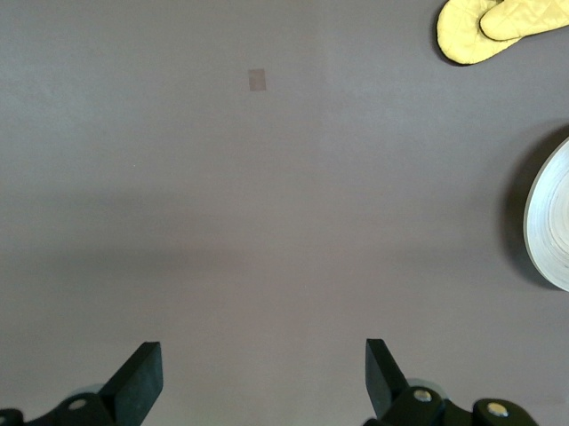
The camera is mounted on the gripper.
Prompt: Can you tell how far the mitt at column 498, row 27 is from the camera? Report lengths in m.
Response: It's 0.477 metres away.

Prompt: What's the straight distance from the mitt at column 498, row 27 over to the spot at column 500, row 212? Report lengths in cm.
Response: They're about 28.0 centimetres apart.

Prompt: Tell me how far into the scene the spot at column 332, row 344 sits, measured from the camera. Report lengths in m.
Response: Maybe 0.598 metres.

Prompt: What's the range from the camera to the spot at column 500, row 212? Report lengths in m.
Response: Around 0.567 metres.

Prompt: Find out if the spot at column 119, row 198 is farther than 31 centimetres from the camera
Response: yes

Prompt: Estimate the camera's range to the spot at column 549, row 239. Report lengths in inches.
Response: 21.6 inches.

